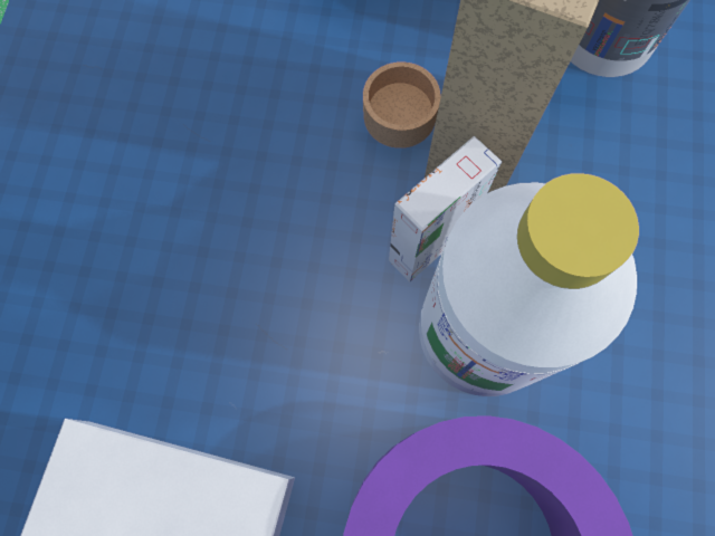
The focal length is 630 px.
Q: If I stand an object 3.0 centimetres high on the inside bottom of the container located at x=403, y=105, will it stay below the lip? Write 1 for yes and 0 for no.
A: 0
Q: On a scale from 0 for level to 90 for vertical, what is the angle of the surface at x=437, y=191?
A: 0 deg
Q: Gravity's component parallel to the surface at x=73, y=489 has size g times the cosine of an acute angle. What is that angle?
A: 90 deg
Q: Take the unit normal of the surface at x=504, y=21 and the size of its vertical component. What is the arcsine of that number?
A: 0 deg
